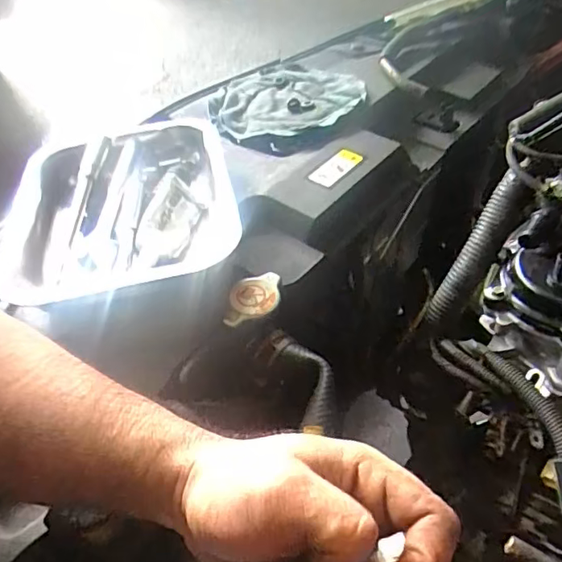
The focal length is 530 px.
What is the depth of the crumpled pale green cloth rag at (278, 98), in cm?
63.8
